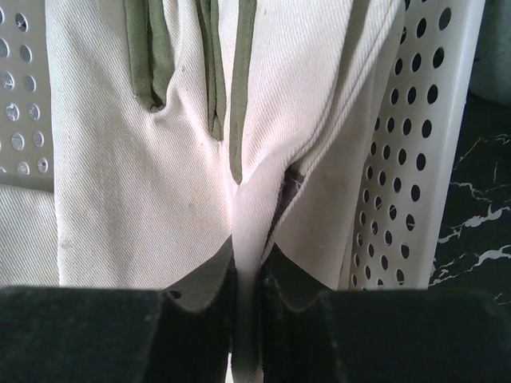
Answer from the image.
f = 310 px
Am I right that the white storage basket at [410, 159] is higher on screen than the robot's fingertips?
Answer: Yes.
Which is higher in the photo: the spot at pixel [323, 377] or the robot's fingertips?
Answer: The robot's fingertips.
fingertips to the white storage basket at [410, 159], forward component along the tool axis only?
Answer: About 2.2 centimeters.
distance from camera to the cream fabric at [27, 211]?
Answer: 15.3 centimeters.
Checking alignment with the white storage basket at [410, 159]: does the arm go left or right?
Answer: right
